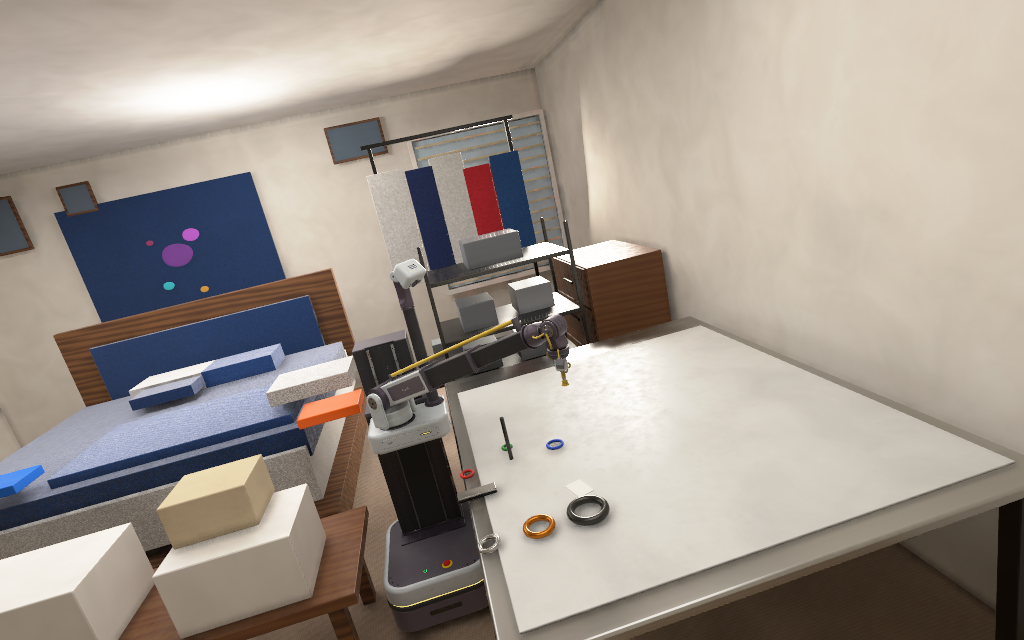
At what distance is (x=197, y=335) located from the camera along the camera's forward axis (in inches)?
173.41

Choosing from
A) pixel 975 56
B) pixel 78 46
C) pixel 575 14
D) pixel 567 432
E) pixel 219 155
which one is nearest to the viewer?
pixel 975 56

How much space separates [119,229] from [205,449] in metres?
3.427

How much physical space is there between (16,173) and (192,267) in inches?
65.02

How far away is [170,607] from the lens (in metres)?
1.913

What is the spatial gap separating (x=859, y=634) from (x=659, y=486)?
38.40 inches

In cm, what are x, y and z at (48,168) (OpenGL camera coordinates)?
(-427.7, 139.8, -490.0)

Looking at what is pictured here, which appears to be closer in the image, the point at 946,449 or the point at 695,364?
the point at 946,449

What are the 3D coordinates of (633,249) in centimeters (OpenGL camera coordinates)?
(88.7, 51.4, -387.5)

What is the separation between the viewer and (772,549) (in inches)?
53.91

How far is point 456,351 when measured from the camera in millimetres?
4447

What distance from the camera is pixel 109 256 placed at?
5.088 metres

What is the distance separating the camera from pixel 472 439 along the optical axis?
230.3 centimetres

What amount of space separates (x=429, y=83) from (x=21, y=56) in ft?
10.569

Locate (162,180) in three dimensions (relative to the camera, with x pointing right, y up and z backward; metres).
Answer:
(-3.354, 1.339, -5.096)

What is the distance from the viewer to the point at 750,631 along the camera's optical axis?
199.0cm

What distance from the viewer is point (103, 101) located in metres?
3.390

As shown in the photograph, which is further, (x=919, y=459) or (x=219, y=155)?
(x=219, y=155)

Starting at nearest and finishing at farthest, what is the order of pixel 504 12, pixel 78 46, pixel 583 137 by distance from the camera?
pixel 78 46
pixel 504 12
pixel 583 137

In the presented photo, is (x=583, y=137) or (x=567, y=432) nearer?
(x=567, y=432)

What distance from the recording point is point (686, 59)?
9.278 feet

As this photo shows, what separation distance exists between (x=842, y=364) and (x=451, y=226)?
2.906 m

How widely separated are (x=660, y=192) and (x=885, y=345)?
180.3 centimetres
